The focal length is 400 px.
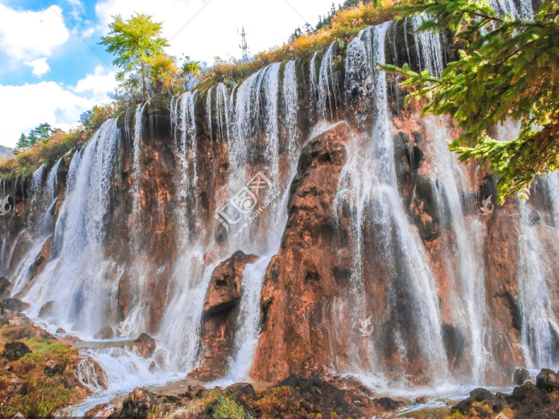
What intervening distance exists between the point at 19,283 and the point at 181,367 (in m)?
15.7

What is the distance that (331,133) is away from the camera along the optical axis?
16247mm

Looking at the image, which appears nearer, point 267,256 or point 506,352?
point 506,352

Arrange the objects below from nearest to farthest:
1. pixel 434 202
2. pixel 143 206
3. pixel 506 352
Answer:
pixel 506 352
pixel 434 202
pixel 143 206

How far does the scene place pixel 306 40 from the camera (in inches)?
889

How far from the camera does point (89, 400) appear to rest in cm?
1105

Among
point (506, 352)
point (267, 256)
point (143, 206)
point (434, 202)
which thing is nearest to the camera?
point (506, 352)

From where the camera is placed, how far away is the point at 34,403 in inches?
414

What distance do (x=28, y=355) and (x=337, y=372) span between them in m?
9.53

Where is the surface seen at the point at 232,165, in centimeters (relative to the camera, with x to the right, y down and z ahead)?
(-240, -225, 2034)

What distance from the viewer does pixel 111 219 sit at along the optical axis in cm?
2239

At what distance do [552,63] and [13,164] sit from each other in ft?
128

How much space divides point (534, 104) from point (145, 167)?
65.3ft

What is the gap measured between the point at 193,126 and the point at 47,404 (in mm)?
14623

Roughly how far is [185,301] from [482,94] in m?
14.3

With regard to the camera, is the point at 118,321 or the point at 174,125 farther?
the point at 174,125

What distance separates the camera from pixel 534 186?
1359 cm

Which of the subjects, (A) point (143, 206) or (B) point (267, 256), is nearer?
(B) point (267, 256)

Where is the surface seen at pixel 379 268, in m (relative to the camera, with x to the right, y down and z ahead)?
(3.18, 1.89, 13.33)

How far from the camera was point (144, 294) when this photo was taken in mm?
19006

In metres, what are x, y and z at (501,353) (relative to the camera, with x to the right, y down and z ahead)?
(6.12, 3.99, 11.79)

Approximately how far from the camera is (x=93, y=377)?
40.2 ft

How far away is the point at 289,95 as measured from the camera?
19.1 metres
